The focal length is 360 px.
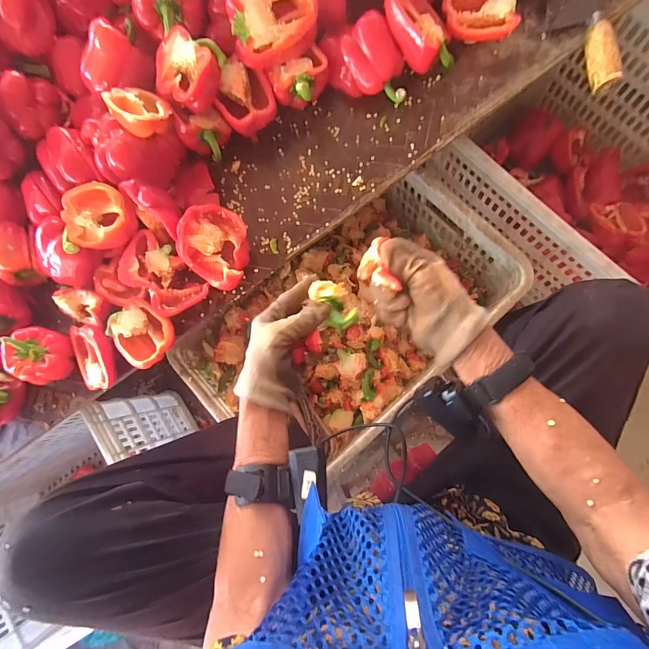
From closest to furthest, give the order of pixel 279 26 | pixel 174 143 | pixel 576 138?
1. pixel 279 26
2. pixel 174 143
3. pixel 576 138

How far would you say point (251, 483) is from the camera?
0.326m

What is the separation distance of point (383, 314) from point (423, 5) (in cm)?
42.5

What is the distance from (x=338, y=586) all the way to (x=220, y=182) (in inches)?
21.10

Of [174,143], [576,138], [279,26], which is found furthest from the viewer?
[576,138]

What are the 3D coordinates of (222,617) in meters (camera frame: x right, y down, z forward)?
(-0.086, 0.246, 0.287)

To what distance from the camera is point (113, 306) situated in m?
0.536

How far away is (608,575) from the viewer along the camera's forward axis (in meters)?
0.264

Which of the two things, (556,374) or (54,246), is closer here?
(556,374)

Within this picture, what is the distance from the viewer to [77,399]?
1.783 ft

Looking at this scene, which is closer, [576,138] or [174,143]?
[174,143]

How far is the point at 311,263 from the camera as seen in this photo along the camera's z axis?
66.1 centimetres

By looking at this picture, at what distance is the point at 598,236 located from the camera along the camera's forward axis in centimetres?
68.5

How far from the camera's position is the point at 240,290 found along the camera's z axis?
1.735 ft

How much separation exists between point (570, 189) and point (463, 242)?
0.286m

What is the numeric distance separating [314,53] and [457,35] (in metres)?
0.191

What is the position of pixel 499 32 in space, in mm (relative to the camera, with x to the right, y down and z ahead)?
(226, -376, 481)

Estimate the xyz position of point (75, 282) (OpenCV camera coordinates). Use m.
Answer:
(-0.375, -0.062, 0.539)

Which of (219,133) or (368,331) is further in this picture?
(368,331)

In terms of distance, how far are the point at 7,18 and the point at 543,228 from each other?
81.2 cm

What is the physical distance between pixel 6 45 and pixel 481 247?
2.490 feet

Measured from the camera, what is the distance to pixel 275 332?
1.252ft

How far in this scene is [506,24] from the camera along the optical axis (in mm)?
477
